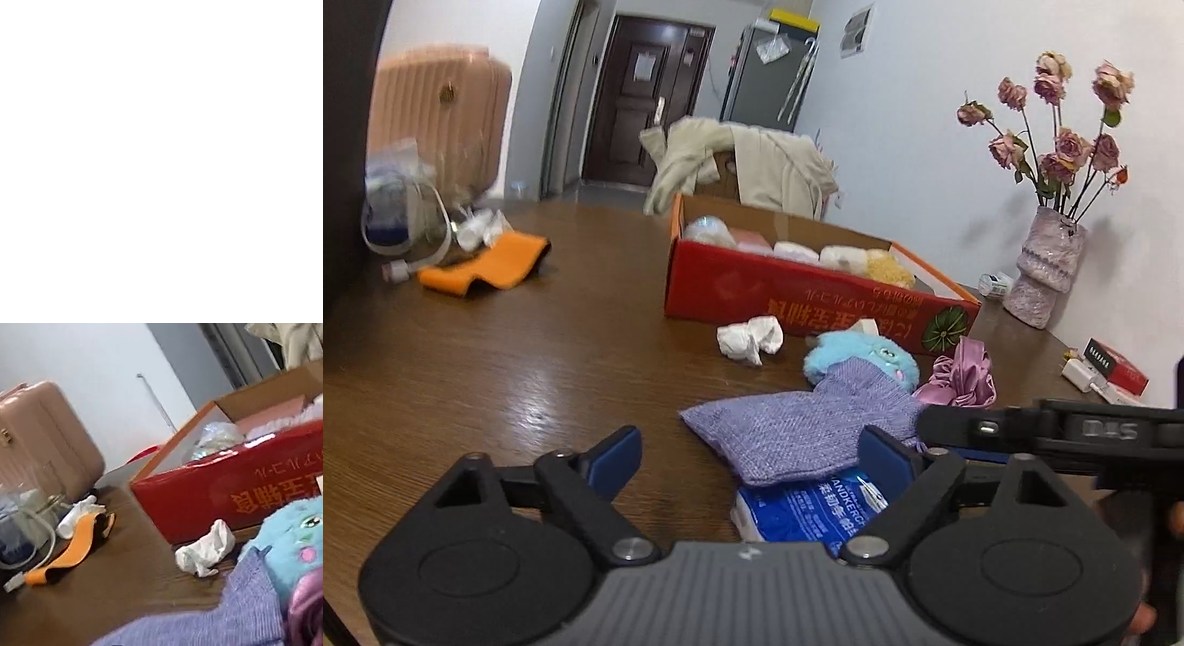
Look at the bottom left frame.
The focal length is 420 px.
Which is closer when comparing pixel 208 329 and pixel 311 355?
pixel 311 355

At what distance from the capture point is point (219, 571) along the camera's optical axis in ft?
1.010

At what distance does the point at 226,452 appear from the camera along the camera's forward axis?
1.039 feet

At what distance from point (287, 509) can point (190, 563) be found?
90mm

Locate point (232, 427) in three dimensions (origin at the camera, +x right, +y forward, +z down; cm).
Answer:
(7.3, 43.3, -6.0)

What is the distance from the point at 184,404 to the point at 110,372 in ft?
2.009

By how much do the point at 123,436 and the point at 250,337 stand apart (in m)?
2.052

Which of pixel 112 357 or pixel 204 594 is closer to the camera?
pixel 204 594

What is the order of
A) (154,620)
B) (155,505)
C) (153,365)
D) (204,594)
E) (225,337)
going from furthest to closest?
(225,337), (153,365), (155,505), (204,594), (154,620)

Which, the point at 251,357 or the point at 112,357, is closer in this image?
the point at 112,357

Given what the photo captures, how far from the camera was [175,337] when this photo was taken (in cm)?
306.6

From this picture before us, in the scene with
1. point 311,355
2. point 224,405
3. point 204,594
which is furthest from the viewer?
point 311,355

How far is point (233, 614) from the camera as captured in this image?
18.3 centimetres

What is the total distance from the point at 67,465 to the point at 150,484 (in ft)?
1.276

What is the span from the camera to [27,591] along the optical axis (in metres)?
0.519

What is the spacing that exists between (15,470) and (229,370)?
10.946 ft

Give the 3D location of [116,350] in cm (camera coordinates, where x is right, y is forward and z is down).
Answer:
(-33.5, 296.0, -98.4)

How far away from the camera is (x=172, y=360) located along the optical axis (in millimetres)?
2931

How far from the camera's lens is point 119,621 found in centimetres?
32.4

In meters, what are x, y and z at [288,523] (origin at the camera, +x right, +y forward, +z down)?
(0.075, 0.239, 0.022)

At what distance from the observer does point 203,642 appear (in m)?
0.178

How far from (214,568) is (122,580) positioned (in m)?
0.113

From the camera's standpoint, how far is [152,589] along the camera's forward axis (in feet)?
1.115
